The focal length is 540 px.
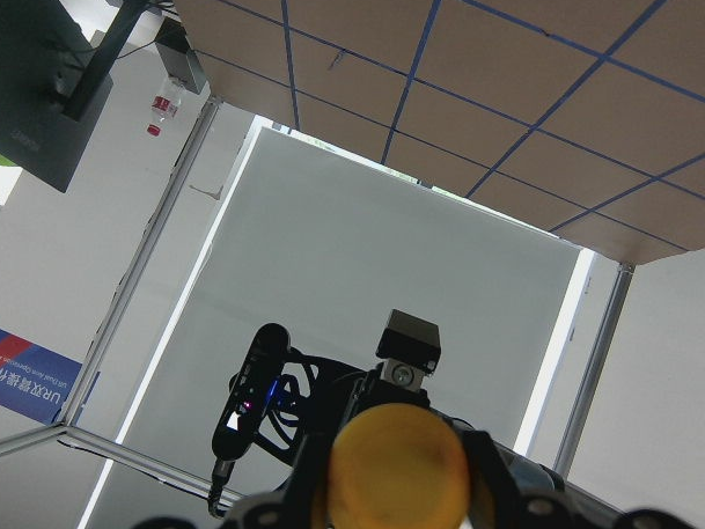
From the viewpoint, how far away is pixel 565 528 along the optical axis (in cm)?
10.4

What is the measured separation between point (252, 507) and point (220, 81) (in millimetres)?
1310

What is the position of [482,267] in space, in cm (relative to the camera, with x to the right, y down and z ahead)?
(60.8, 1.7, 252.2)

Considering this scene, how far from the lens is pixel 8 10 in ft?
3.136

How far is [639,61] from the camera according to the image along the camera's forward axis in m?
0.704

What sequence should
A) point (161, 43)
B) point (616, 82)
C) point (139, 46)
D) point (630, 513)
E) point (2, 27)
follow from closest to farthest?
1. point (630, 513)
2. point (616, 82)
3. point (2, 27)
4. point (161, 43)
5. point (139, 46)

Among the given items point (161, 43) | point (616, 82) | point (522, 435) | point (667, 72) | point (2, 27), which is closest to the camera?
point (667, 72)

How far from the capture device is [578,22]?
0.681 m

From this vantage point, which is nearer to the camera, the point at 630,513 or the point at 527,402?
the point at 630,513

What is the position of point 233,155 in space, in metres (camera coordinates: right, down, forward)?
(-0.561, -0.513, 2.546)

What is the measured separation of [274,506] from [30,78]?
119.2cm

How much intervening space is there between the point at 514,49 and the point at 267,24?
1.459 feet

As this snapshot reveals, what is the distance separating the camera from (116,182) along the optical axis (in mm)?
2509

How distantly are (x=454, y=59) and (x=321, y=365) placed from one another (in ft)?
2.207

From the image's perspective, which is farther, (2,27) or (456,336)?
(456,336)

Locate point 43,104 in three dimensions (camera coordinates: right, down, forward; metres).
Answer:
(-0.634, -0.328, 1.108)

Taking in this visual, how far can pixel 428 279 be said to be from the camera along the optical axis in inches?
98.85

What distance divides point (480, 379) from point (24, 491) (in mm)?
2079

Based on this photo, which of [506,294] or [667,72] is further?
[506,294]

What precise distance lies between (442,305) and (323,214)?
27.53 inches

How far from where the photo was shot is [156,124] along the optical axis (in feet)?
4.663

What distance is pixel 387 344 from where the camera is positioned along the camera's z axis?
0.255 meters

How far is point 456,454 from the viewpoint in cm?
14.6
